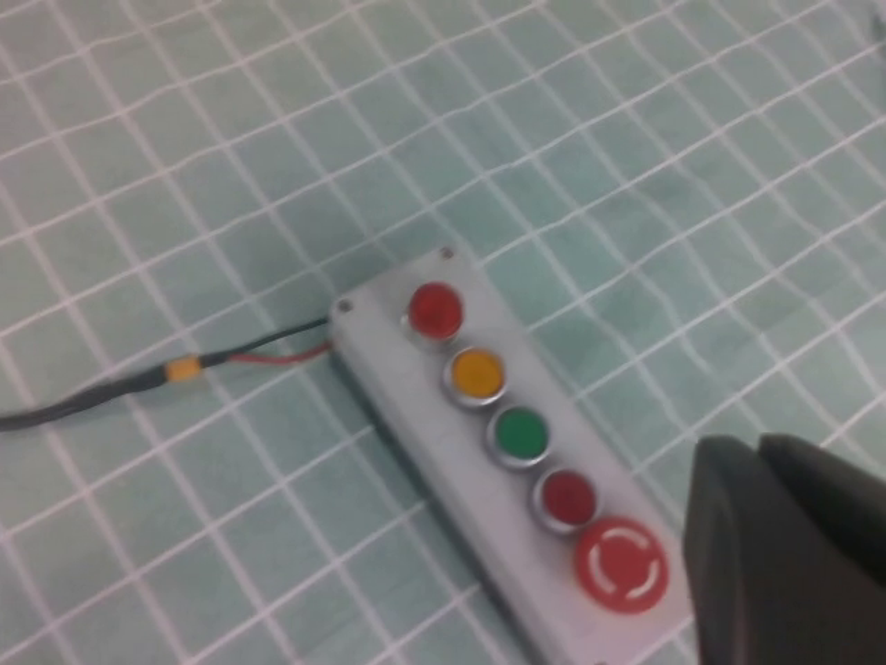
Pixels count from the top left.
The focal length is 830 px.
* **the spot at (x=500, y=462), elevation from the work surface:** 7.3 cm
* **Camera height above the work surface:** 41.2 cm
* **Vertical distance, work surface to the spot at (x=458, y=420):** 6.9 cm
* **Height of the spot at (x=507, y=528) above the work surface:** 6.7 cm
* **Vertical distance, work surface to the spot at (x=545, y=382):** 6.6 cm
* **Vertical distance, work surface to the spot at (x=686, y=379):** 0.0 cm
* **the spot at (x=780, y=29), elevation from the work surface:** 0.0 cm
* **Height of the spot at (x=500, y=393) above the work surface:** 7.8 cm
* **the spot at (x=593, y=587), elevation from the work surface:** 8.3 cm
